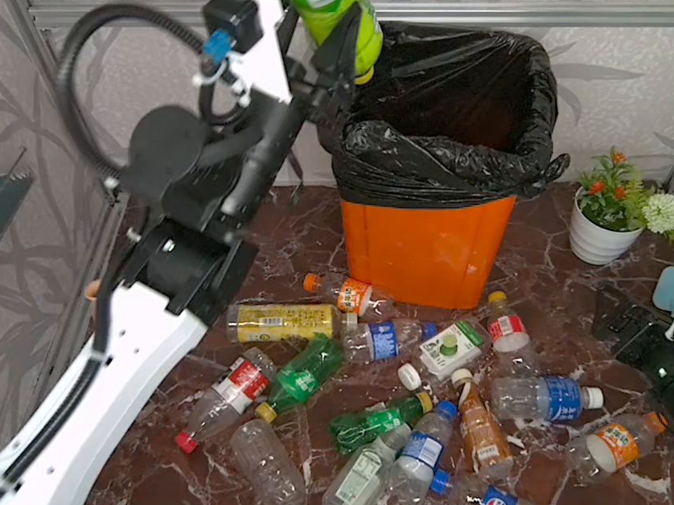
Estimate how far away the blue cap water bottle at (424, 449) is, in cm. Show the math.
True size ≈ 16.2 cm
Edges: (399, 497), (448, 401)
Apparent size = sqrt((448 - 399)^2 + (497 - 401)^2) = 108 px
Focal length ≈ 590 px
Depth = focal length * true size / apparent size = 590 * 16.2 / 108 = 88.5 cm
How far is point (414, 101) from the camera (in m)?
1.003
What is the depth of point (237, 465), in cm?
84.0
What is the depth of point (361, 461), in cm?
81.5
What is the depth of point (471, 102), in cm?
98.7
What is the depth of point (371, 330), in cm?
96.6
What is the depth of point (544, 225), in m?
1.172
